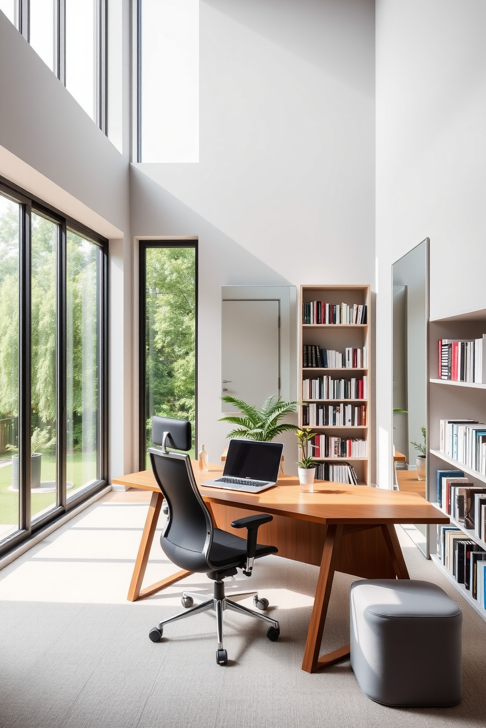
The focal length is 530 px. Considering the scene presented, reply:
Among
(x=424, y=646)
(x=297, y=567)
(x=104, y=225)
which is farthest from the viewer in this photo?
(x=104, y=225)

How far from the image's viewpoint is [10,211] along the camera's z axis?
13.6 ft

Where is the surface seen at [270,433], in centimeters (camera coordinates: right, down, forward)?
(27, 70, 536)

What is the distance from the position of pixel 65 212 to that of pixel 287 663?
4244 mm

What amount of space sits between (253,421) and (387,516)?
286 cm

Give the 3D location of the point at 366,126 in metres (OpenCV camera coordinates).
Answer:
(1.45, -2.80, 6.25)

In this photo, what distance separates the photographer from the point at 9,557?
3.95 meters

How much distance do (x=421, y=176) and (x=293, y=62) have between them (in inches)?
119

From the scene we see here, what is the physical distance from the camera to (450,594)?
341 cm

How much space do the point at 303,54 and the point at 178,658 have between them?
6.39 metres

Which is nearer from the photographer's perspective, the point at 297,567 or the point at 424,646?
the point at 424,646

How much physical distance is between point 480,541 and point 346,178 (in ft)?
15.2

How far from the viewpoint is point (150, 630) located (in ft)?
9.73

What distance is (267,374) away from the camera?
6.20m

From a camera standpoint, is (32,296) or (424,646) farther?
(32,296)

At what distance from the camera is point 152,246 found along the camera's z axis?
6.63m

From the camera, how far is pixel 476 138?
3125 millimetres

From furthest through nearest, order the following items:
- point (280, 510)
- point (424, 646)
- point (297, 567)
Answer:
1. point (297, 567)
2. point (280, 510)
3. point (424, 646)

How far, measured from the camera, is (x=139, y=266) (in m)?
6.61

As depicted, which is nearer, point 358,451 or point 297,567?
point 297,567

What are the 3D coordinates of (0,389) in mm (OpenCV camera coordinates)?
(-1792, 186, 3908)

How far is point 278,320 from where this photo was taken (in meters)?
6.20

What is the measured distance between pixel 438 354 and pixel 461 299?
537mm
